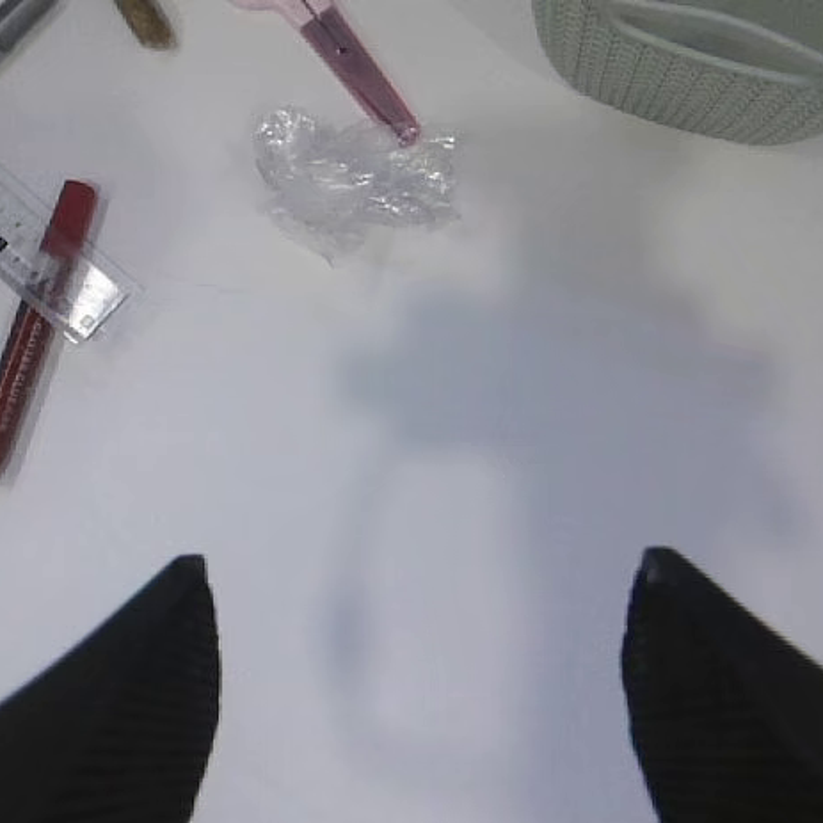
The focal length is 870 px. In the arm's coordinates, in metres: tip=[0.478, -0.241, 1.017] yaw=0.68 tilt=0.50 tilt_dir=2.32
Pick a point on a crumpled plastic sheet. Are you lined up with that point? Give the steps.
Crumpled plastic sheet: pixel (352, 169)
Going straight down, the gripper lands at: (427, 499)
Error right in the picture ≈ -0.031 m
Error up in the picture ≈ 0.141 m
Picture right, in the arm's axes = (cos(yaw), sin(yaw)) = (cos(0.68), sin(0.68)) = (0.778, 0.629)
Picture up, in the arm's axes = (-sin(yaw), cos(yaw)) = (-0.629, 0.778)
Move = error right × picture right + error up × picture up = -0.031 × (0.778, 0.629) + 0.141 × (-0.629, 0.778) = (-0.113, 0.090) m
Target = tip + move = (0.478, -0.241) + (-0.113, 0.090) = (0.365, -0.151) m
Distance to move = √((-0.113)² + 0.090²) = 0.144 m
Lined up (within 0.02 m)? 0.144 ≥ 0.02, so no
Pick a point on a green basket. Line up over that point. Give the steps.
Green basket: pixel (742, 73)
Going straight down, the gripper lands at: (427, 499)
Error right in the picture ≈ 0.108 m
Error up in the picture ≈ 0.146 m
Picture right, in the arm's axes = (cos(yaw), sin(yaw)) = (cos(0.68), sin(0.68)) = (0.778, 0.629)
Picture up, in the arm's axes = (-sin(yaw), cos(yaw)) = (-0.629, 0.778)
Move = error right × picture right + error up × picture up = 0.108 × (0.778, 0.629) + 0.146 × (-0.629, 0.778) = (-0.008, 0.182) m
Target = tip + move = (0.478, -0.241) + (-0.008, 0.182) = (0.470, -0.059) m
Distance to move = √((-0.008)² + 0.182²) = 0.182 m
Lined up before the move (within 0.02 m)? 0.182 ≥ 0.02, so no
